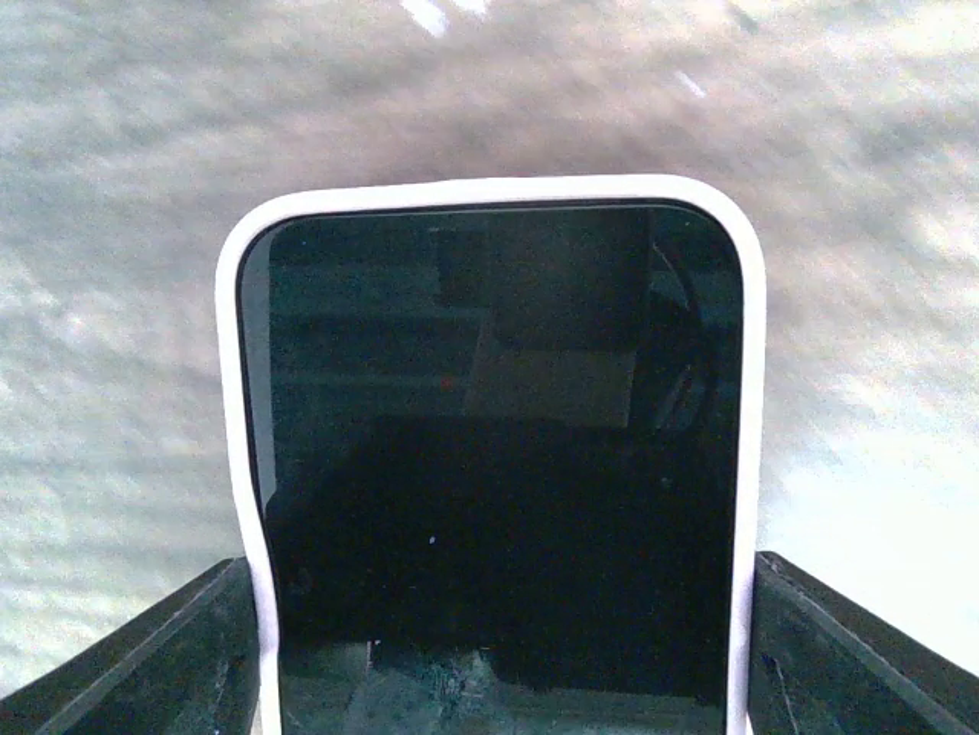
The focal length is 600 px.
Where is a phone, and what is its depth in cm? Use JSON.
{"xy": [491, 382], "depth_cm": 8.4}
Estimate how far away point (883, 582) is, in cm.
9.8
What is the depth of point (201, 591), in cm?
7.8
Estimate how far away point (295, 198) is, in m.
0.083
